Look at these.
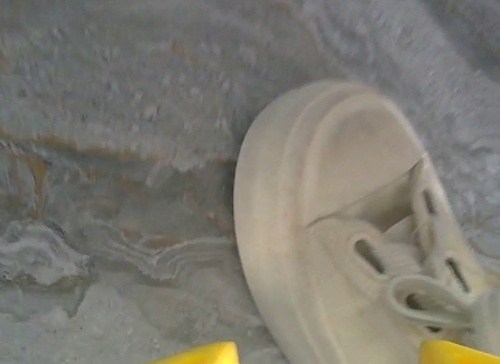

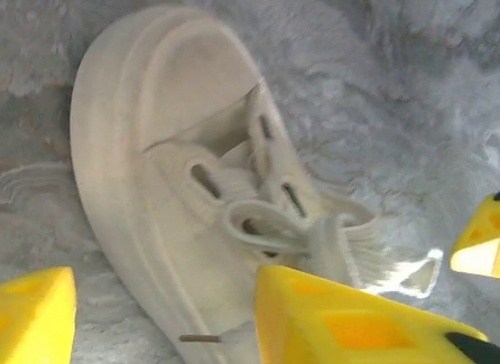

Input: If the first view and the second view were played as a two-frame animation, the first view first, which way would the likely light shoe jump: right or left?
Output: Left.
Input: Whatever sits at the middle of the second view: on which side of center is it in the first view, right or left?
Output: Right.
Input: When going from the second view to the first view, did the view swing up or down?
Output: Up.
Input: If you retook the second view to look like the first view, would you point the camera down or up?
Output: Up.
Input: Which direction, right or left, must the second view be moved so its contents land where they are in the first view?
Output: Right.
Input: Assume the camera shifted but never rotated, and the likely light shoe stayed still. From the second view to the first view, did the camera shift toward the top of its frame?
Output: Yes.
